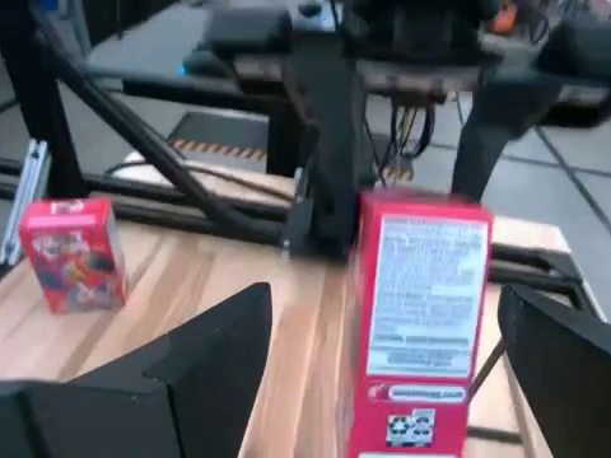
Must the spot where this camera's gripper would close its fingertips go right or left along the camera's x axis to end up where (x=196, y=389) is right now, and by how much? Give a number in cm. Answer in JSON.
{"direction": "left", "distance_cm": 3.9}

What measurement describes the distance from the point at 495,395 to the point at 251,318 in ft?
1.46

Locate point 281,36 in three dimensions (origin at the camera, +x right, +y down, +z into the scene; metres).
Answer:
(-0.009, -0.081, 0.174)

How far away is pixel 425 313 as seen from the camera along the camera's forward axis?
0.446ft

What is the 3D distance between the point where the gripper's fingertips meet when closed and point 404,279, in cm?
3.0

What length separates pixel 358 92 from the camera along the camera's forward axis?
0.18 meters

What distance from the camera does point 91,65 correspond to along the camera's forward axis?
84.8 centimetres

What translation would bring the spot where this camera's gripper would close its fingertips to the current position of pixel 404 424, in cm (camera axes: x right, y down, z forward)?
(1.3, 5.0, 3.5)

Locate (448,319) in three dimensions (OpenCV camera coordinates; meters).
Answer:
(0.049, 0.031, 0.136)

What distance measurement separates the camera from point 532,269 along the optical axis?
588mm

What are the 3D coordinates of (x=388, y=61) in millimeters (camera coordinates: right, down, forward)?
(39, -77, 186)

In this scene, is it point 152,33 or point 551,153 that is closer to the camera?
point 152,33

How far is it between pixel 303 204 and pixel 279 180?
0.11m

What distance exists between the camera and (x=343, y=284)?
21.53 inches

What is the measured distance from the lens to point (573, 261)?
588 millimetres

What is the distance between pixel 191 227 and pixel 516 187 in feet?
8.15

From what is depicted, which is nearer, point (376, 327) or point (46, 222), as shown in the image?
point (376, 327)

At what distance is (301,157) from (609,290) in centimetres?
184.1

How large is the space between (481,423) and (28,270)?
1.780ft

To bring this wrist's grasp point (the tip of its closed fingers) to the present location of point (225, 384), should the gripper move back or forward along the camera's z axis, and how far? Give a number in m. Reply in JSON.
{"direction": "back", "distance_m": 0.028}

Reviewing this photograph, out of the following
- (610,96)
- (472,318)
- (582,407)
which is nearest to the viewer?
(582,407)

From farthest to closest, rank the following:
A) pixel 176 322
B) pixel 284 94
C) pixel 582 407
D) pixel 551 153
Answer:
1. pixel 551 153
2. pixel 176 322
3. pixel 284 94
4. pixel 582 407

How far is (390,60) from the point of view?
7.29 inches

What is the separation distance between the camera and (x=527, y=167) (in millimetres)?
2780

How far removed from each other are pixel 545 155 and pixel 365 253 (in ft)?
11.16

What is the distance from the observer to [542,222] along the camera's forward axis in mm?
2266

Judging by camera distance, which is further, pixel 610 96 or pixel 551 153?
pixel 551 153
